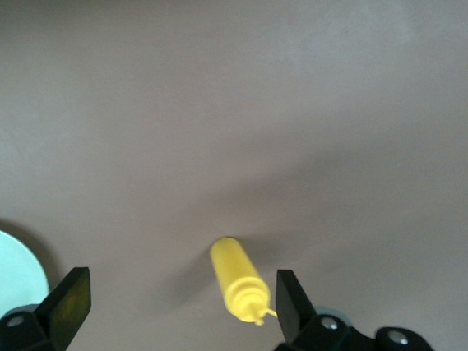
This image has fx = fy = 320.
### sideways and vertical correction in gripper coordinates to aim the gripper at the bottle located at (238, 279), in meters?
right 0.046 m; down 0.089 m

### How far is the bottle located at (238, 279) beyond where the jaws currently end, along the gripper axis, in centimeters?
17.0 cm

